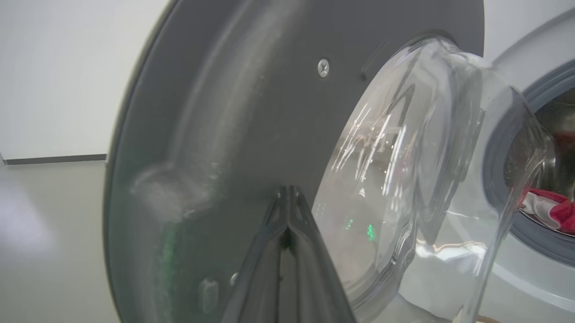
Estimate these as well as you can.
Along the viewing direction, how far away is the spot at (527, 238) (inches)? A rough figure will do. 14 in or so.
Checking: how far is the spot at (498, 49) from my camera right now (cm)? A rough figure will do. Estimated at 29 cm.
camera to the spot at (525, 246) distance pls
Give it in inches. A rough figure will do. It's 14 in away.
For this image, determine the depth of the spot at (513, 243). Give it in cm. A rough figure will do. Approximately 37 cm.
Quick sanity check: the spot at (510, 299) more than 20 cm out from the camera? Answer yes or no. yes
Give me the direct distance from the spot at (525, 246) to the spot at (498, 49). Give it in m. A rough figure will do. About 0.34 m apart.
